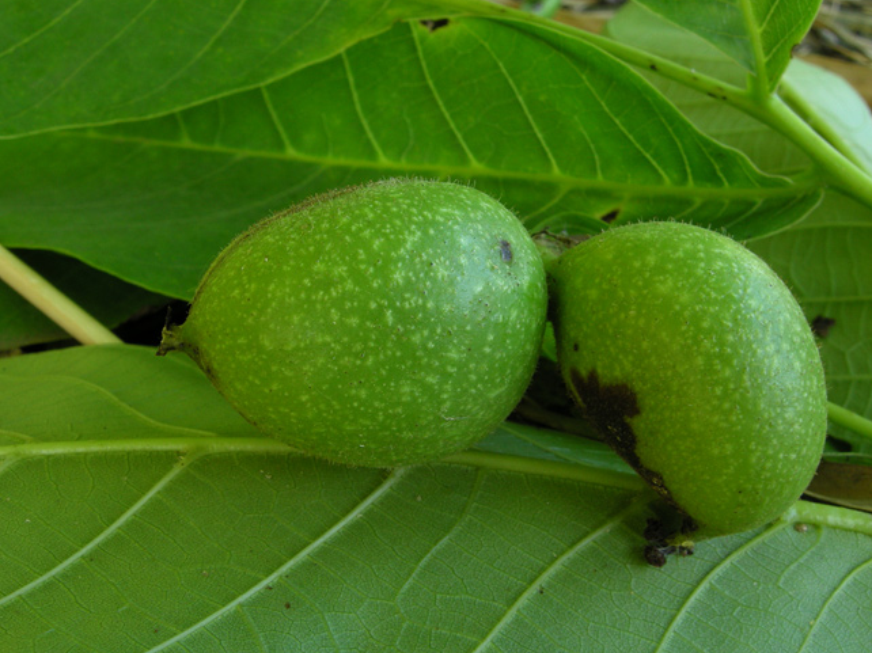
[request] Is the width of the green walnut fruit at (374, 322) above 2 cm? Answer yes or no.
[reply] yes
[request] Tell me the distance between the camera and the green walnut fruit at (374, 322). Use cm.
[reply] Looks like 12.1 cm.
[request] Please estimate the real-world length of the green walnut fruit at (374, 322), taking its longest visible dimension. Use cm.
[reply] I'd say 4.2 cm.
